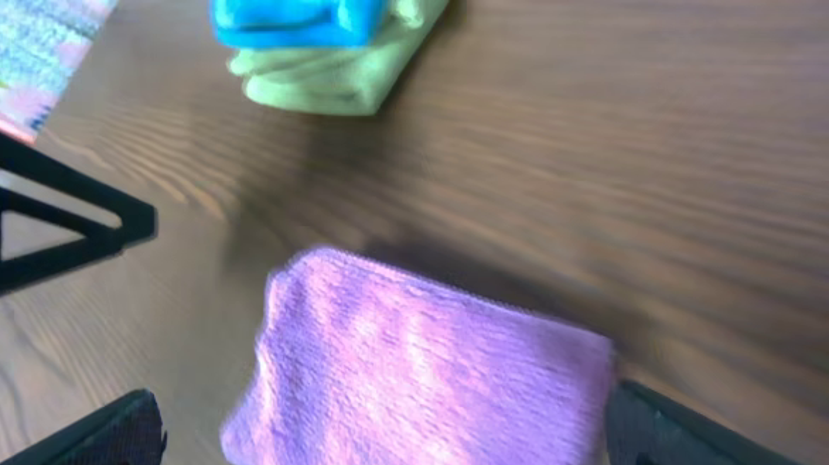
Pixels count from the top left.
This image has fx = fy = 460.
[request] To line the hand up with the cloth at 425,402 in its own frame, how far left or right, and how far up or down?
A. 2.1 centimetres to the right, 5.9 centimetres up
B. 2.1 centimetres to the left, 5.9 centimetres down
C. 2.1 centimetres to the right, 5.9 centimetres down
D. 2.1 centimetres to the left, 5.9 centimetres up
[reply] C
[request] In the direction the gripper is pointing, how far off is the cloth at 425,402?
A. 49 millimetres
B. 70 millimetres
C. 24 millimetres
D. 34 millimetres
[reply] B
